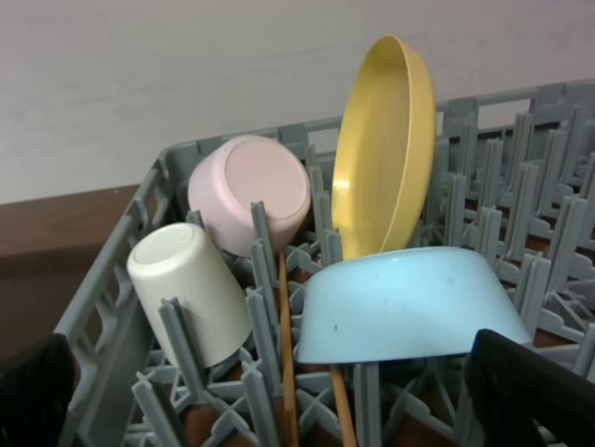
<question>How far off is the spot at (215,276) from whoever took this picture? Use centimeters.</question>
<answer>26.4 cm</answer>
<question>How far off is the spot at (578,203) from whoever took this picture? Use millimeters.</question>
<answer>276 mm</answer>
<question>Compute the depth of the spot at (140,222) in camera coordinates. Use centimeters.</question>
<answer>34.1 cm</answer>
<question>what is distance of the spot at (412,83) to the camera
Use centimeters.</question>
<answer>24.1 cm</answer>
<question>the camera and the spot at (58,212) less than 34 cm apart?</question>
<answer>no</answer>
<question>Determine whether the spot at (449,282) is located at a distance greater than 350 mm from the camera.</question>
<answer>no</answer>
